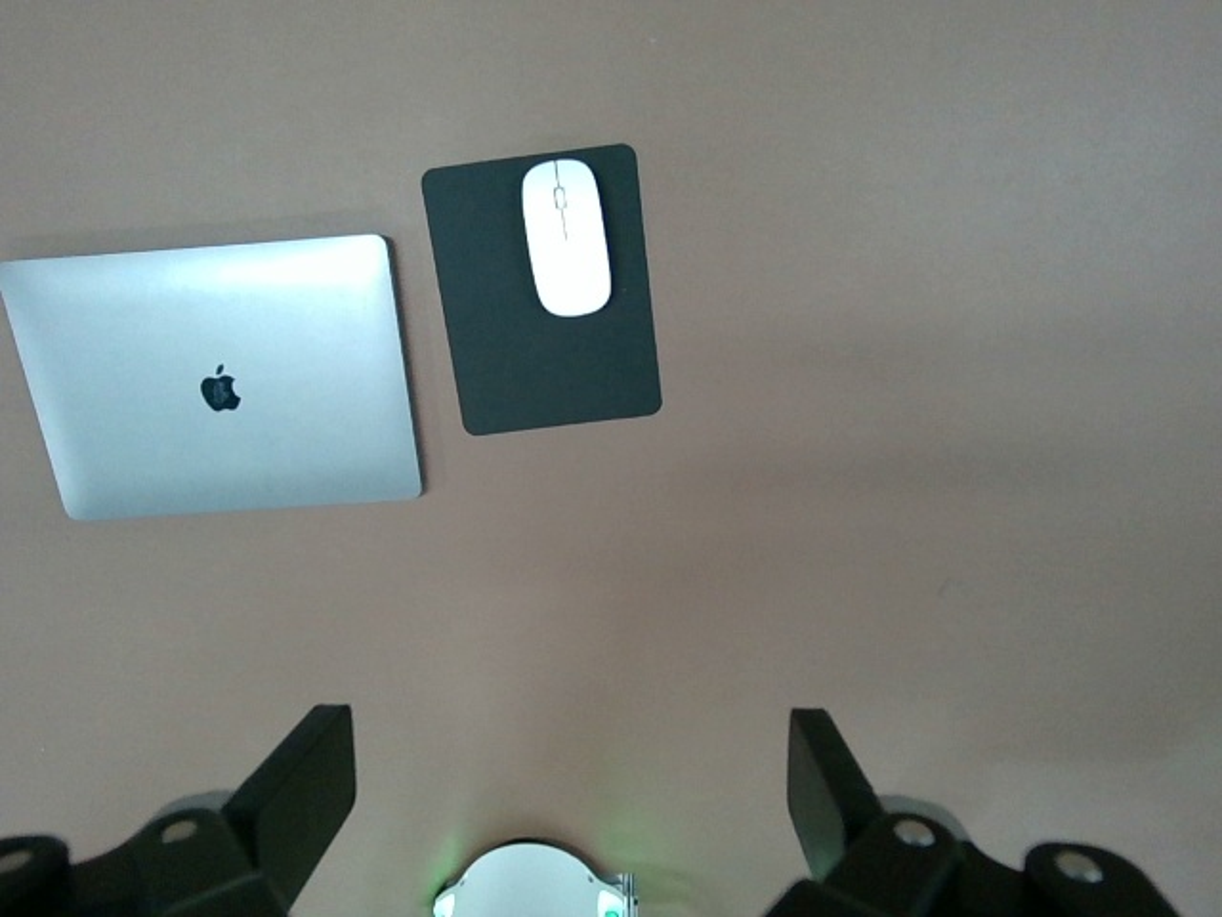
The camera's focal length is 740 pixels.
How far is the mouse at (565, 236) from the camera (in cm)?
53.7
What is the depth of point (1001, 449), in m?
0.621
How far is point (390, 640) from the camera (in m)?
0.661
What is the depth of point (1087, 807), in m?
0.720
